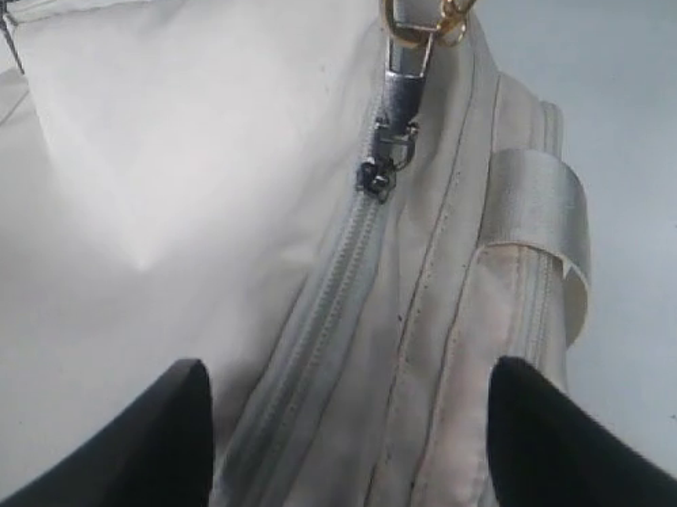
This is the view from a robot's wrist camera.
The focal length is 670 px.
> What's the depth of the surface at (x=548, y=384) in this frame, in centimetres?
It's about 10.5 centimetres away.
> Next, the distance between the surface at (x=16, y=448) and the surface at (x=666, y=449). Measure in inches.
10.4 inches
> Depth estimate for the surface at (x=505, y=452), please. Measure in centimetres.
It's roughly 10.9 centimetres from the lens.
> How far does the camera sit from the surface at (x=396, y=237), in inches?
The depth is 7.2 inches.
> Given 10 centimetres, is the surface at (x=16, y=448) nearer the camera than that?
no
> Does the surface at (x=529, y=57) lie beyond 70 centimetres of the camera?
no
